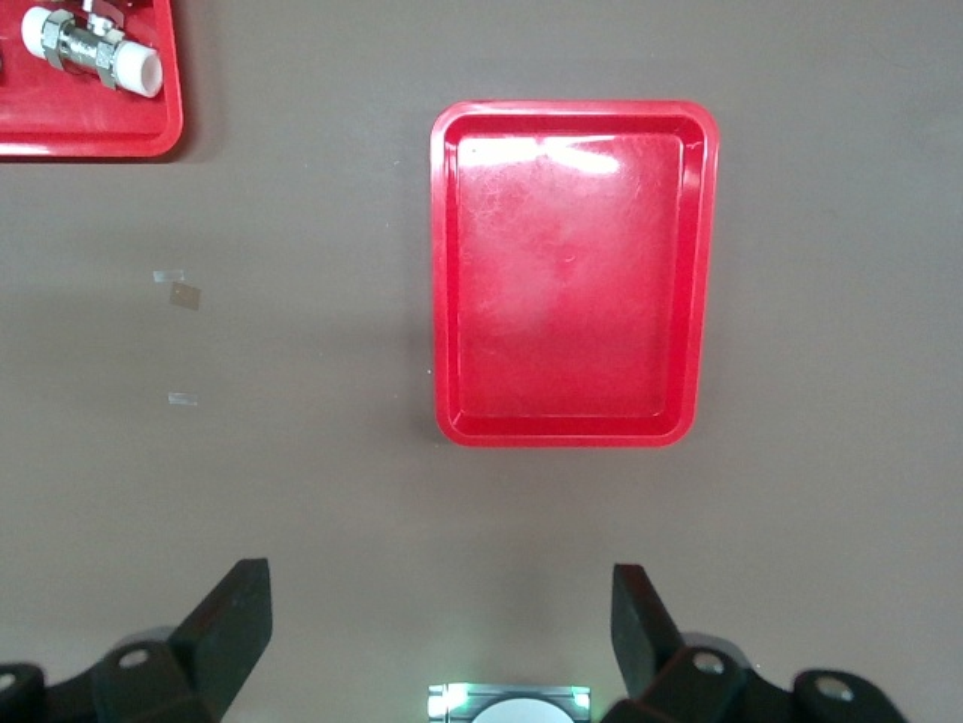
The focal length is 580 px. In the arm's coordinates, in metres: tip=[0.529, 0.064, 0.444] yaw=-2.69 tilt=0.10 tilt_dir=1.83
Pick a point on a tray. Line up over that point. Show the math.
Tray: pixel (446, 271)
Going straight down, the gripper lands at: (478, 329)
Error right in the image ≈ -0.030 m
Error up in the image ≈ 0.061 m
Image right, in the arm's axes = (cos(yaw), sin(yaw)) = (cos(-2.69), sin(-2.69)) = (-0.900, -0.436)
Image up, in the arm's axes = (-sin(yaw), cos(yaw)) = (0.436, -0.900)
Move = error right × image right + error up × image up = -0.030 × (-0.900, -0.436) + 0.061 × (0.436, -0.900) = (0.054, -0.042) m
Goal = tip + move = (0.529, 0.064) + (0.054, -0.042) = (0.583, 0.022) m
Distance to move = √(0.054² + (-0.042)²) = 0.068 m
Already lined up (within 0.02 m)? 0.068 ≥ 0.02, so no
